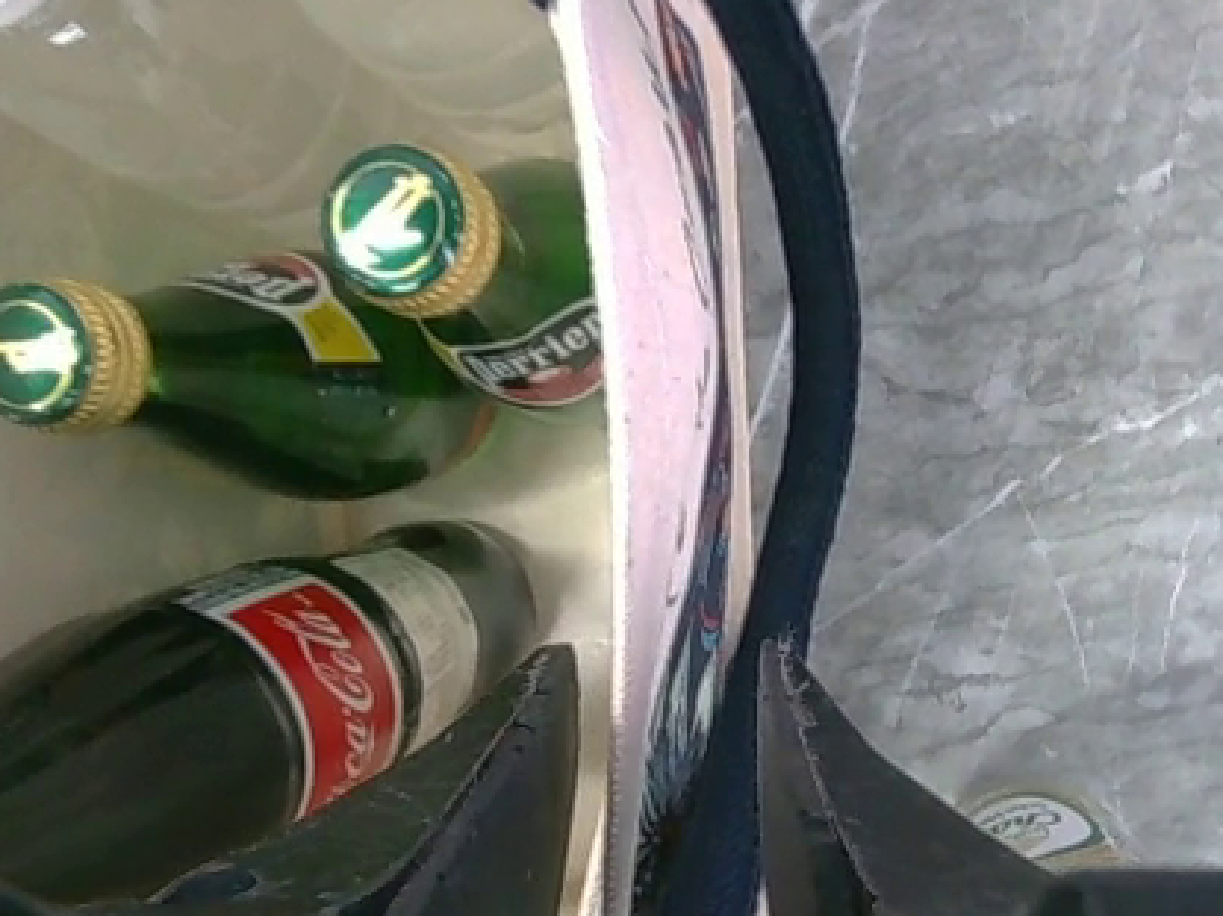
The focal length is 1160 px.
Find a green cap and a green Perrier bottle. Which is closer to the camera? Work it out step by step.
Green cap: pixel (408, 222), depth ≈ 19.0 cm
Green Perrier bottle: pixel (272, 375), depth ≈ 25.4 cm
Compare the depths: 19.0 < 25.4
Closer: green cap
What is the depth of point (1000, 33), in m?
0.35
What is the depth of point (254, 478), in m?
0.29
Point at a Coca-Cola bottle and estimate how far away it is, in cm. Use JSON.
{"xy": [181, 723], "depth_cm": 20.4}
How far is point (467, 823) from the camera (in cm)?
8.8
